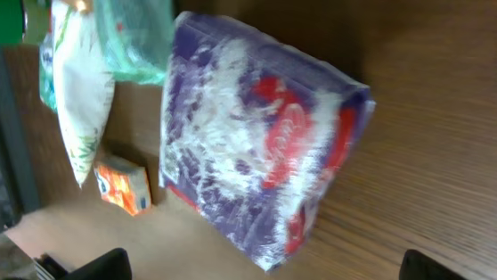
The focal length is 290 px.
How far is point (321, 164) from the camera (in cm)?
13.4
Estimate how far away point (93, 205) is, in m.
0.42
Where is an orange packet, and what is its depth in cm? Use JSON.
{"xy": [120, 177], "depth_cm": 29.9}
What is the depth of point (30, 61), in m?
0.40
